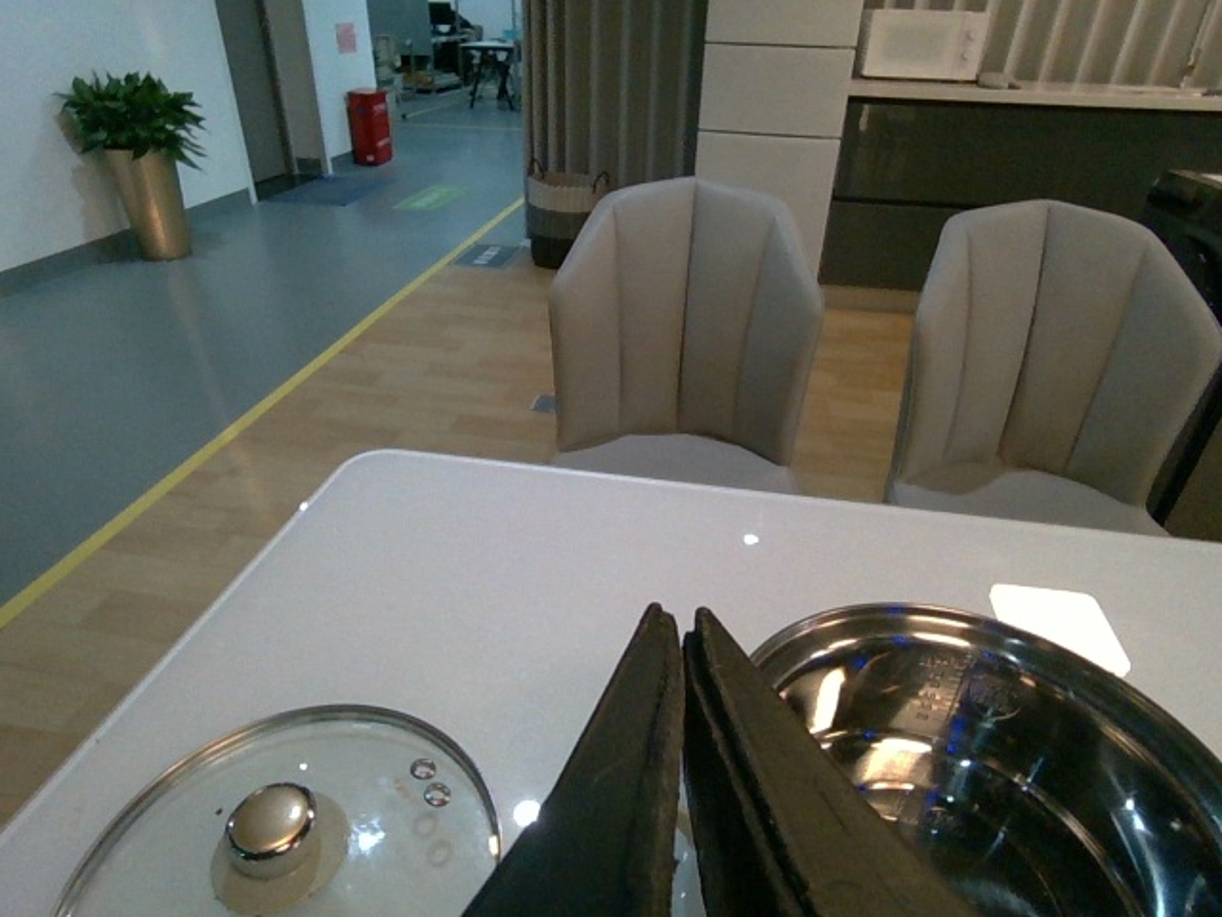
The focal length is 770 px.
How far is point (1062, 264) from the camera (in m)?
1.23
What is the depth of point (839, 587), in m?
0.68
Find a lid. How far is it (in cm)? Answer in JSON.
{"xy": [325, 810], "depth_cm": 41.8}
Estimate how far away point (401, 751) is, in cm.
51.3
